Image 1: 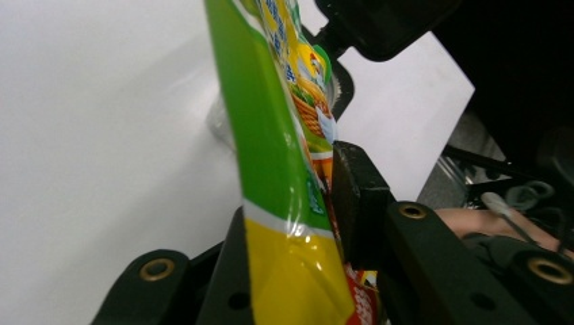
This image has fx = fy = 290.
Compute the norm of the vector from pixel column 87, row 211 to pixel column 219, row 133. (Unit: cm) 10.8 cm
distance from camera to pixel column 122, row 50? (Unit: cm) 22.4 cm
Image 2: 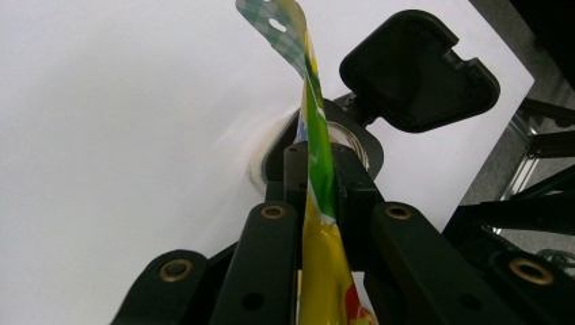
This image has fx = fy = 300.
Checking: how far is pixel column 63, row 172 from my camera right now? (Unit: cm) 22.7 cm
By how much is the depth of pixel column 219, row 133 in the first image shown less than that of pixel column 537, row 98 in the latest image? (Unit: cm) 101.9 cm
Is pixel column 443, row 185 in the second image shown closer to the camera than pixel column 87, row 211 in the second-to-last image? no
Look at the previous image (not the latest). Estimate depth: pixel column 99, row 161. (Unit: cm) 20.2 cm
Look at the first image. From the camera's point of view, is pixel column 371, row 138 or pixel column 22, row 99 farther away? pixel column 371, row 138
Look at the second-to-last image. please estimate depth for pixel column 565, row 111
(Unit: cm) 103.6 cm
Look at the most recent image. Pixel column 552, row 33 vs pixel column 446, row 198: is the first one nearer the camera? no
